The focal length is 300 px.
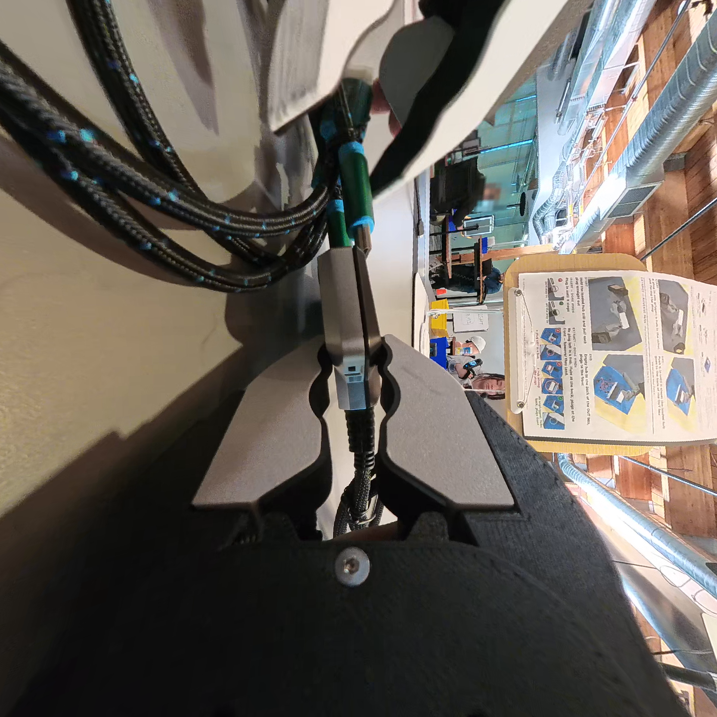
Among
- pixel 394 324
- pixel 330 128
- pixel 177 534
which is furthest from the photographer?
pixel 394 324

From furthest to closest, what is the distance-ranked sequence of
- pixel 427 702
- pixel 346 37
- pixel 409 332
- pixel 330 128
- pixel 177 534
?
pixel 409 332
pixel 330 128
pixel 346 37
pixel 177 534
pixel 427 702

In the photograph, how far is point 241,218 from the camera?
0.083 metres

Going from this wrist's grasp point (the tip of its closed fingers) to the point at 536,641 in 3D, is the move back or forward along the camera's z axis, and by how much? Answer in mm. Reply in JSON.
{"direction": "back", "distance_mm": 102}

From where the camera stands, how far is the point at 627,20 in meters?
3.846

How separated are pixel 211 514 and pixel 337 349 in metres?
0.056

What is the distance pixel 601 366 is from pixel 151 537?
0.622 m

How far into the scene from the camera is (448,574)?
0.160 ft

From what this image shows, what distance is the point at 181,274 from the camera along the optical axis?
3.06 inches

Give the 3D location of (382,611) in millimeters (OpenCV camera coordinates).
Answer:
(4, 38, 45)

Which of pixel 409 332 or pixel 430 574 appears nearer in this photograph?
pixel 430 574

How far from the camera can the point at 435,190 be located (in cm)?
379.8

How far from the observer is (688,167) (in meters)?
3.645

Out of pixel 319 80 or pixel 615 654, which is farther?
pixel 319 80

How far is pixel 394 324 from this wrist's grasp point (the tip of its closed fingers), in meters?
0.217

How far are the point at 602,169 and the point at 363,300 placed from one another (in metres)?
6.914

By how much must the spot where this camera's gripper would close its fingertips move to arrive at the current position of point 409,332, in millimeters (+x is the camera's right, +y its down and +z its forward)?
(75, -30, 293)

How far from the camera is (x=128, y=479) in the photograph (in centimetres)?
7.7

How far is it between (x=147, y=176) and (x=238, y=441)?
2.45 inches

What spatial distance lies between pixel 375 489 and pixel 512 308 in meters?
0.474

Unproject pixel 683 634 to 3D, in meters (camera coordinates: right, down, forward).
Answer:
(2.821, 2.399, 2.613)

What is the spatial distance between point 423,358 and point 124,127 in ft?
0.352

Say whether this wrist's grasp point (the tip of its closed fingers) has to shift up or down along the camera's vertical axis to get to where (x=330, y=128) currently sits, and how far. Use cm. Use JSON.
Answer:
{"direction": "up", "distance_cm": 8.2}

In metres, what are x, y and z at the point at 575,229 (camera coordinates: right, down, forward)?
(3.576, -2.118, 4.954)

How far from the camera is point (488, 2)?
0.096 m

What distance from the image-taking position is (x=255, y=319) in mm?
123

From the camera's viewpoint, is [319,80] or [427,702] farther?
[319,80]
